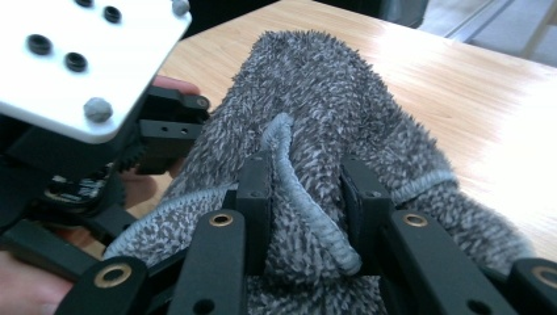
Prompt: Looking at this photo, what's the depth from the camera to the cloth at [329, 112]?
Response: About 10.4 centimetres.

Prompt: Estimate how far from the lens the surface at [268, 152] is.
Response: About 9.5 centimetres.

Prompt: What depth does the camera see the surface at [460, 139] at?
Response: About 28.4 centimetres.

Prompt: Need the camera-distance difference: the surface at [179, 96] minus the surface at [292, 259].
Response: About 6.9 centimetres.

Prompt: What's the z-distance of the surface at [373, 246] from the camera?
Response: About 7.7 centimetres.

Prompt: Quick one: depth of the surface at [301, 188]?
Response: About 8.6 centimetres.

